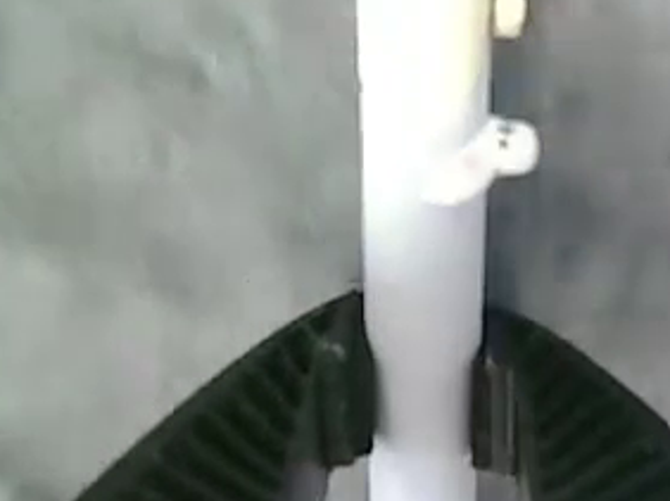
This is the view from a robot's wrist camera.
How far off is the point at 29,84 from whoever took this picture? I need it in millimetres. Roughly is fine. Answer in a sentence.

From the lens, the point at 29,84 is about 120 millimeters away.

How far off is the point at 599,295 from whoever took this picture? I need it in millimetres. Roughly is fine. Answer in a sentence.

From the lens, the point at 599,295 is about 123 millimeters away.

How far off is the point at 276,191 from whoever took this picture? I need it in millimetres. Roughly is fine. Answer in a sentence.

From the lens, the point at 276,191 is about 122 millimeters away.

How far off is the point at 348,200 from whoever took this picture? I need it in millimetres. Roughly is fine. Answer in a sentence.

From the lens, the point at 348,200 is about 122 millimeters away.

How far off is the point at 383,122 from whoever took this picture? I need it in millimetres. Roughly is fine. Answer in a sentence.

From the lens, the point at 383,122 is about 104 millimeters away.

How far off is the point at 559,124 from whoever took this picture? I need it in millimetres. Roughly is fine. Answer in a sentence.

From the lens, the point at 559,124 is about 113 millimeters away.

